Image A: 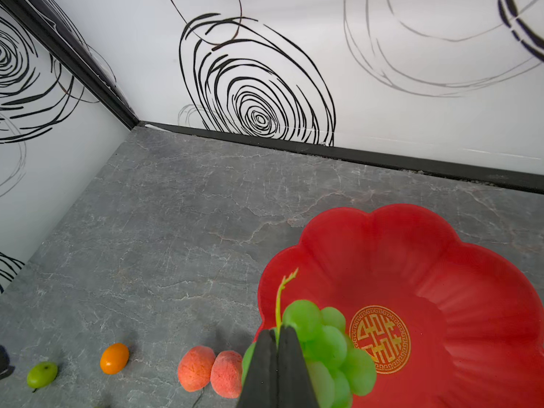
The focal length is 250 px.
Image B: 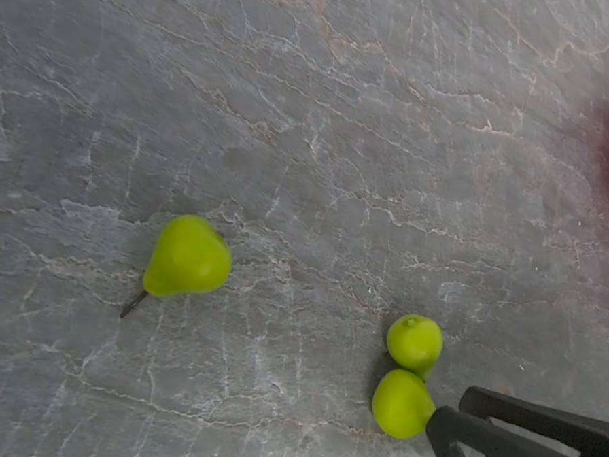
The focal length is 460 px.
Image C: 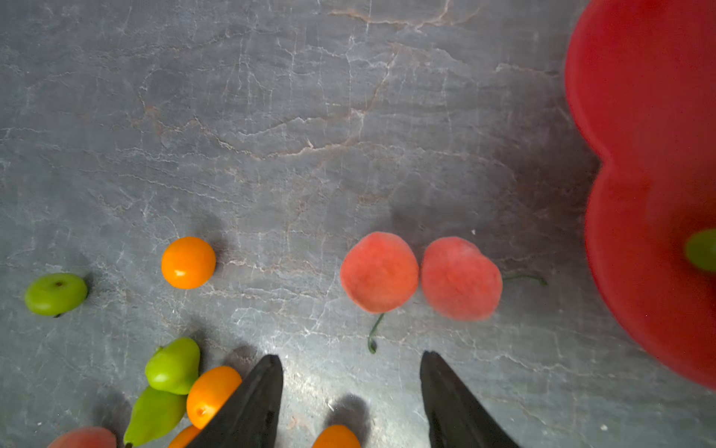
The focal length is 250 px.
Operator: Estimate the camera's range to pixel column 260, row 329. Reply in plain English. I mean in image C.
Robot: Relative to the camera, pixel column 260, row 329 sits at a depth of 17.8 cm.
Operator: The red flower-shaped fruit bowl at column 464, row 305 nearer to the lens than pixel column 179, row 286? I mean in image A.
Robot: Yes.
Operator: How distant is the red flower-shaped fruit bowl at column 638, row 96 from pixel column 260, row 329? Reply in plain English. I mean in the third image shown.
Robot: From pixel column 260, row 329 to the red flower-shaped fruit bowl at column 638, row 96 it is 25.0 cm.
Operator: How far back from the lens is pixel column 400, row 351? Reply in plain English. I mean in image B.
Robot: The camera depth at pixel column 400, row 351 is 23.2 cm.
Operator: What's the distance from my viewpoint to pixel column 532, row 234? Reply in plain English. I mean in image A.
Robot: The range from the camera to pixel column 532, row 234 is 26.0 cm.
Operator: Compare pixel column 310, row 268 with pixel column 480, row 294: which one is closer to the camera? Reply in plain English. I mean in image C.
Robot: Out of pixel column 310, row 268 and pixel column 480, row 294, closest to the camera is pixel column 480, row 294.
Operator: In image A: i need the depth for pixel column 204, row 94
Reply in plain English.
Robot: Looking through the camera, pixel column 204, row 94 is about 49.9 cm away.
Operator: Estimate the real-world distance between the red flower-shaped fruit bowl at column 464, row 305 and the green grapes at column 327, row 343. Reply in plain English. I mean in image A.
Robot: The segment joining the red flower-shaped fruit bowl at column 464, row 305 and the green grapes at column 327, row 343 has a length of 20.4 cm.
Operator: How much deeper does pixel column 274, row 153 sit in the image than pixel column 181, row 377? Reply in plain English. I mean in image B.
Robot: The distance from the camera to pixel column 274, row 153 exceeds that to pixel column 181, row 377 by 3.8 cm.
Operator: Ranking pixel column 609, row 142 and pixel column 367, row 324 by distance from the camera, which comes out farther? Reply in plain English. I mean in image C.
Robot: Out of pixel column 609, row 142 and pixel column 367, row 324, the one further from the camera is pixel column 367, row 324.
